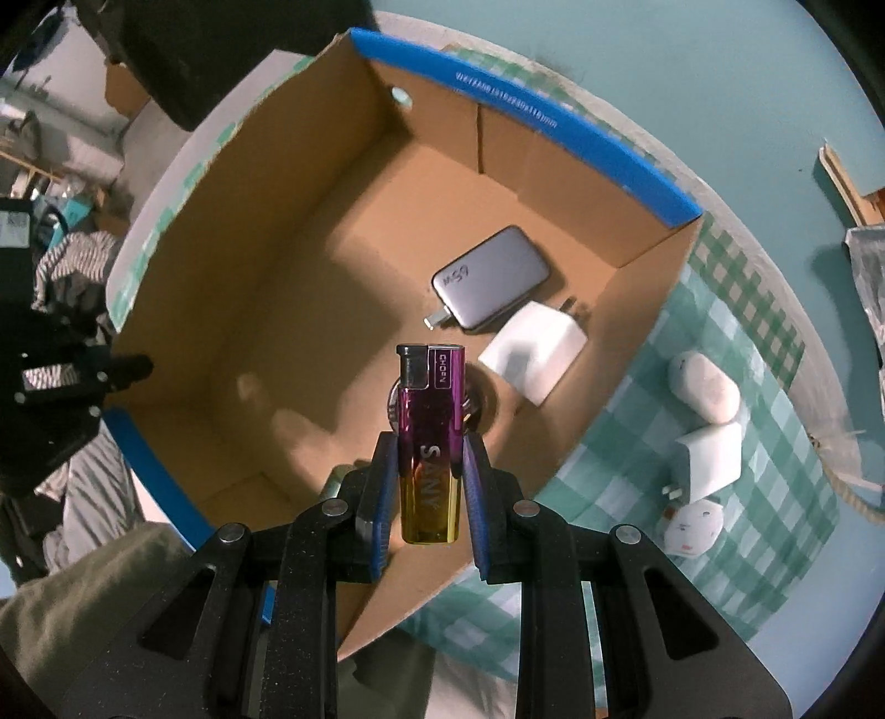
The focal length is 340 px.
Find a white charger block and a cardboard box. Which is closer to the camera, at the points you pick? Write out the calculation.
White charger block: pixel (539, 343), depth ≈ 18.1 cm
Cardboard box: pixel (284, 285), depth ≈ 24.9 cm
Depths: 18.1 < 24.9
Answer: white charger block
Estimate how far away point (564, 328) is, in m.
0.18
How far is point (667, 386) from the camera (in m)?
0.21
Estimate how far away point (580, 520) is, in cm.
22.0
